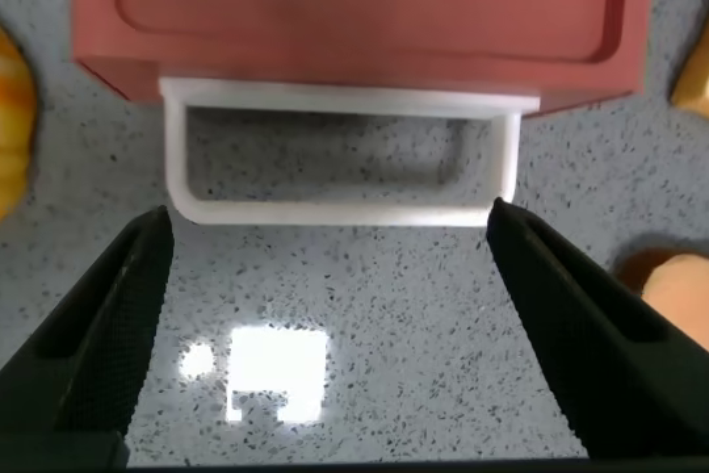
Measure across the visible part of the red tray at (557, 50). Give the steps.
Physical size: about 19.1 cm
Edges: (75, 55), (644, 55)
Size in pixels = 644 - 75 = 569 px
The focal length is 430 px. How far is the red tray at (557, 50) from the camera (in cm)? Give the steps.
Depth = focal length * physical size / size in pixels = 430 * 19.1 / 569 = 14.4 cm
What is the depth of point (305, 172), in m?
0.22
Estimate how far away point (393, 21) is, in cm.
14.0
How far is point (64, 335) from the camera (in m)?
0.08
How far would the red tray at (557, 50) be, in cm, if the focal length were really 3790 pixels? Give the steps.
Depth = focal length * physical size / size in pixels = 3790 * 19.1 / 569 = 127.2 cm
